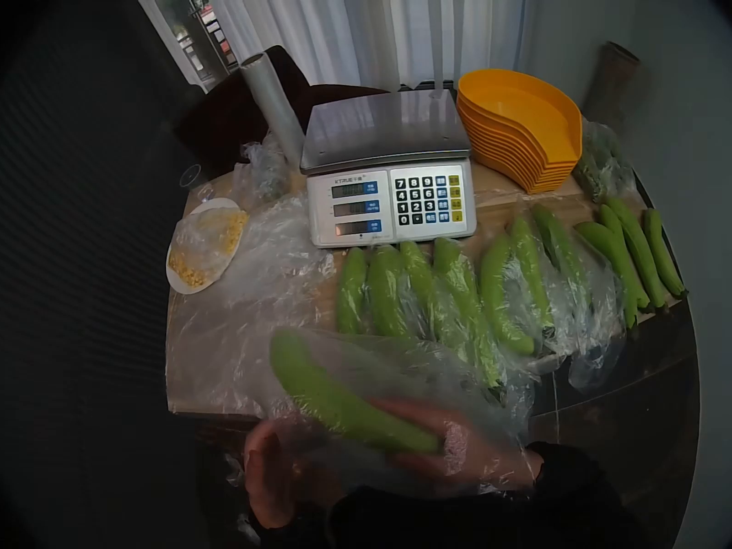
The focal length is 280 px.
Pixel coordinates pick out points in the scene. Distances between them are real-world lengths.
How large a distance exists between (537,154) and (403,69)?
1728mm

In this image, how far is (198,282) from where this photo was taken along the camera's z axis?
0.52 metres

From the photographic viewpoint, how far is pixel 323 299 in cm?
47.7

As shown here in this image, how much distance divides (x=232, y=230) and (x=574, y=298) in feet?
2.14

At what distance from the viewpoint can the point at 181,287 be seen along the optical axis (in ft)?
1.77

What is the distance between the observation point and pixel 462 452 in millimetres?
207

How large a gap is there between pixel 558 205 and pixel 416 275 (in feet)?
1.15

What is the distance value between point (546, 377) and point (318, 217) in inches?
39.75

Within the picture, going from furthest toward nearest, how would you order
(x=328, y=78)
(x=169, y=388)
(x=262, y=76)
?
(x=328, y=78) > (x=169, y=388) > (x=262, y=76)

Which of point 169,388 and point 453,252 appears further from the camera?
point 169,388

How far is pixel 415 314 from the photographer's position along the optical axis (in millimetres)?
404

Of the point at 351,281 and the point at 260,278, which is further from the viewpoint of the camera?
the point at 260,278

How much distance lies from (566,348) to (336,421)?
0.39 meters

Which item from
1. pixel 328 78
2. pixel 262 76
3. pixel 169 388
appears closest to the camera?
pixel 262 76

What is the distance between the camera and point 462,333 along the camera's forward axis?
366 millimetres

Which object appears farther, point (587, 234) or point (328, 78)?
point (328, 78)

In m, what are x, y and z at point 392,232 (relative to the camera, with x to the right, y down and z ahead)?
(0.042, -0.069, 0.457)

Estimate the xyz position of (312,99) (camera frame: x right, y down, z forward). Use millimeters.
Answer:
(-357, -1109, 1519)

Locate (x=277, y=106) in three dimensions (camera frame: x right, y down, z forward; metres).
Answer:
(-0.169, -0.312, 0.439)

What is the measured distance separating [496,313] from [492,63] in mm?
2034

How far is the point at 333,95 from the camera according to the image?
5.237 ft

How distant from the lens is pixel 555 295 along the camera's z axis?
1.179ft

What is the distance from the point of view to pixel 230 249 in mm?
538
